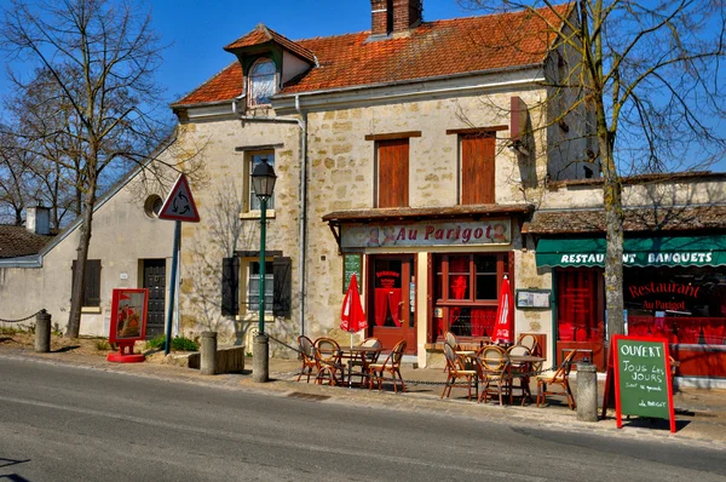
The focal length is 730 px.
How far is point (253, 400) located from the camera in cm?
1105

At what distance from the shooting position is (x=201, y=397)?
36.1 feet

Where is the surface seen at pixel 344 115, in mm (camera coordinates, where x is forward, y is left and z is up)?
(16750, 430, 2869)

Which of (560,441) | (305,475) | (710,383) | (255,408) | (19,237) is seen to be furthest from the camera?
(19,237)

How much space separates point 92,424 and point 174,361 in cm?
598

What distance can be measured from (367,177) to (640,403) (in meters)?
8.41

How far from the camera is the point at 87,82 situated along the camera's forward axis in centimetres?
1744

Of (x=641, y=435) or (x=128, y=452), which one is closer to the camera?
(x=128, y=452)

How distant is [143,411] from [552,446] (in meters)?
5.19

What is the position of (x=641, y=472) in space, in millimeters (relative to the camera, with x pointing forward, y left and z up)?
(7176, -2738, -2274)

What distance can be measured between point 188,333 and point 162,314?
1.51 m

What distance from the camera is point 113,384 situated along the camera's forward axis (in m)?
11.9

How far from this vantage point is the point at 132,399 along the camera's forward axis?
34.4ft

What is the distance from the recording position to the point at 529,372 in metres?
11.1

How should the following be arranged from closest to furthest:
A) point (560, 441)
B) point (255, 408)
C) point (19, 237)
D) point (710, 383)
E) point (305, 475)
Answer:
point (305, 475), point (560, 441), point (255, 408), point (710, 383), point (19, 237)

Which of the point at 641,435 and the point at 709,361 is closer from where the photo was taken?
the point at 641,435

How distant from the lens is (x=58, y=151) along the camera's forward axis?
17062 mm

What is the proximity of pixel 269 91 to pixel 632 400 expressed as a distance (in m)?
11.5

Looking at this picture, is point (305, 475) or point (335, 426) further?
point (335, 426)

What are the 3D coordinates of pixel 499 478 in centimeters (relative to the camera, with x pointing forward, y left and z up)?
(670, -125, -218)

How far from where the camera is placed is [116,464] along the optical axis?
683 centimetres

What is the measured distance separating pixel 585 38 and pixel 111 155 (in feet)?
38.4

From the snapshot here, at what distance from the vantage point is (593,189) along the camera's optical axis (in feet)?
46.6
